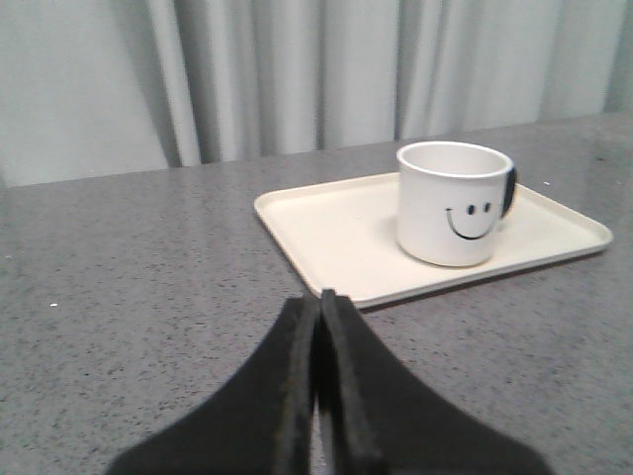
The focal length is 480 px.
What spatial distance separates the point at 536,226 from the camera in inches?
19.32

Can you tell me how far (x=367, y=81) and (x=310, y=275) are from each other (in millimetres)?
405

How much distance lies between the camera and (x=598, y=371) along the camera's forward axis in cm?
31.4

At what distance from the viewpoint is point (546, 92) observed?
87.1 centimetres

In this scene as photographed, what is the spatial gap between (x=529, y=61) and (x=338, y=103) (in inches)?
13.76

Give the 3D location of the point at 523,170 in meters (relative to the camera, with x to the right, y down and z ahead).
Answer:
(0.271, -0.059, 0.641)

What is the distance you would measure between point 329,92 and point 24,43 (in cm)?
39.1

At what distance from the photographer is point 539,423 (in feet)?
0.908

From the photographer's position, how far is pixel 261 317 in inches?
14.20

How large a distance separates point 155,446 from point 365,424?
27mm

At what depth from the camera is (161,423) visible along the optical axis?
274 millimetres

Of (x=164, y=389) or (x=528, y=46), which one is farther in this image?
(x=528, y=46)

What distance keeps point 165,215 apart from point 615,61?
880mm

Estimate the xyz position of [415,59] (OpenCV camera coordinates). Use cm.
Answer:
(14.8, -23.4, 73.1)

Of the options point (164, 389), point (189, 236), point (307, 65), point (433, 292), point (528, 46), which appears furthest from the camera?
point (528, 46)

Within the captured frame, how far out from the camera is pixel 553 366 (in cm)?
31.7

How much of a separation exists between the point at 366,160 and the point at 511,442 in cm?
62.1

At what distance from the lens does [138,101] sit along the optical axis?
0.597 metres

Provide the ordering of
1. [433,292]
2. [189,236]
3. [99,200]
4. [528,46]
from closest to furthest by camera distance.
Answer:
[433,292]
[189,236]
[99,200]
[528,46]

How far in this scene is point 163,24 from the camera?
0.576m

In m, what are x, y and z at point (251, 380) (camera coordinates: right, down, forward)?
(-0.011, 0.027, 0.079)

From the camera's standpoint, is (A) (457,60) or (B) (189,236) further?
(A) (457,60)

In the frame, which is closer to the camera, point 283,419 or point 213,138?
point 283,419
